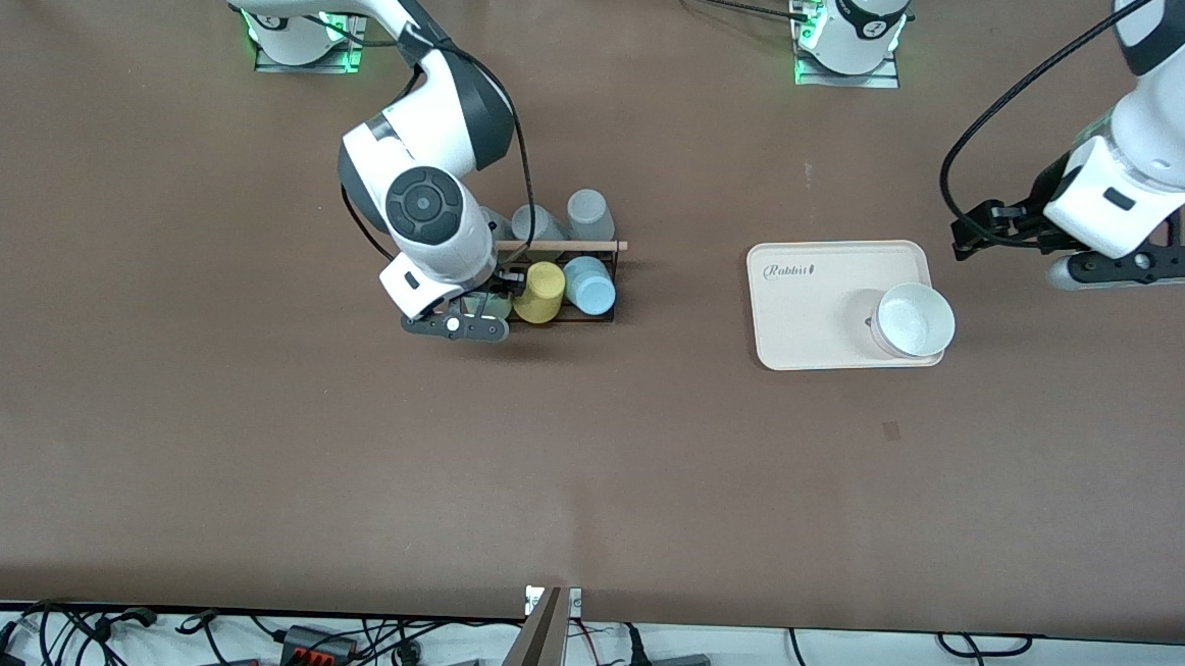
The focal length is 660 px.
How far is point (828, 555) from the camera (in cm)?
98.7
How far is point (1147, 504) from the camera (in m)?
1.013
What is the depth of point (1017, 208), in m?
0.617
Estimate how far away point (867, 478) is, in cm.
102.4
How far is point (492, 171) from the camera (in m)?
1.200
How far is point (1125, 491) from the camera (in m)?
1.018
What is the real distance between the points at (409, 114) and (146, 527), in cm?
79.4
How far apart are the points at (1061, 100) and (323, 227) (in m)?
1.378
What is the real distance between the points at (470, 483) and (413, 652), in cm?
24.0
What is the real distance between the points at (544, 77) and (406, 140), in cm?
68.3
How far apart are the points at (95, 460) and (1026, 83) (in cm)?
174.7
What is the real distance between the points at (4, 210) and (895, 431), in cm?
156.4
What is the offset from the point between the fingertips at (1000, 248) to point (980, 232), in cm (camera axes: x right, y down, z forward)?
-7.1, -0.9, -8.0
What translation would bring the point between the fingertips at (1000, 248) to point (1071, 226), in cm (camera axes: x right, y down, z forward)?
-7.3, -0.2, -19.6
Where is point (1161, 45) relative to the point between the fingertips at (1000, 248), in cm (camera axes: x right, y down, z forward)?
-5.5, -12.0, -25.3
